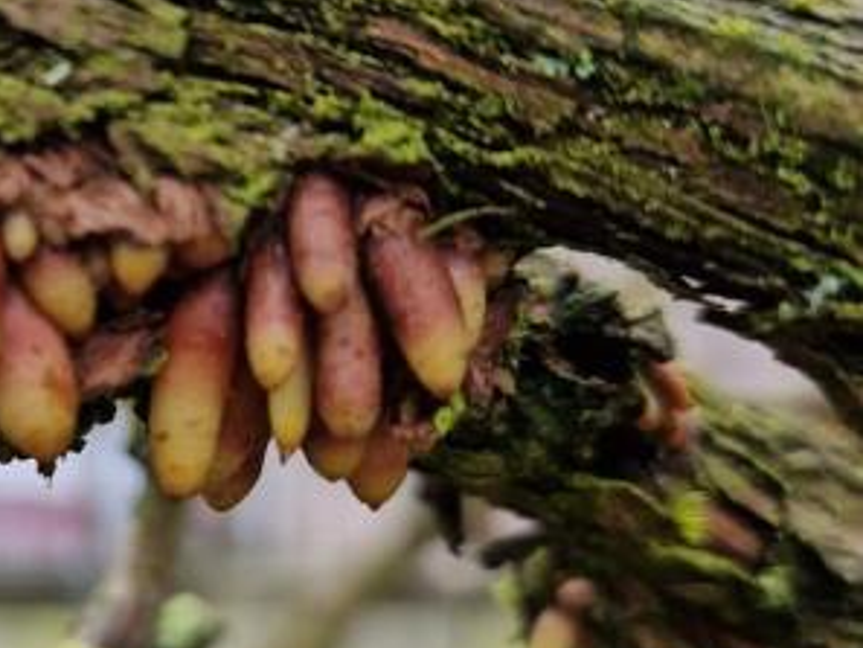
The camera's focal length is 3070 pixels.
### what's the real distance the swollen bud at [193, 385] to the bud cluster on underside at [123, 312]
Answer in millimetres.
10 millimetres

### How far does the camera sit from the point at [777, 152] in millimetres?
306 millimetres

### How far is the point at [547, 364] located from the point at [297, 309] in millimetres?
55 millimetres

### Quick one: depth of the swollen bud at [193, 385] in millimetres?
292 millimetres

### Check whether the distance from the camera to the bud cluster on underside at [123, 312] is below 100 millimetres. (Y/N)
N

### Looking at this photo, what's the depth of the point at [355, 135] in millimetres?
301 millimetres

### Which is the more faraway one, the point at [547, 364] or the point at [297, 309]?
the point at [547, 364]

